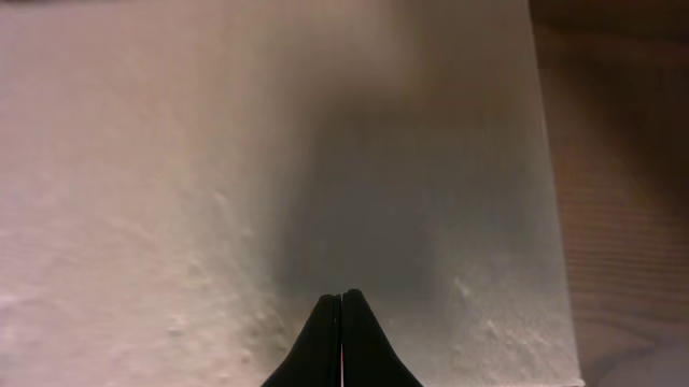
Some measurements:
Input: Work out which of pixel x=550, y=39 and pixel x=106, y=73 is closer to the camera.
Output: pixel x=106, y=73
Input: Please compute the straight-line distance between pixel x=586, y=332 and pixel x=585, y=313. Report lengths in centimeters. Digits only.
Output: 1.4
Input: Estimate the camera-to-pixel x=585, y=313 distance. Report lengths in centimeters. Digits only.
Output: 23.2
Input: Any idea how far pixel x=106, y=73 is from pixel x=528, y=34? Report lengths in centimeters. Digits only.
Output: 22.4
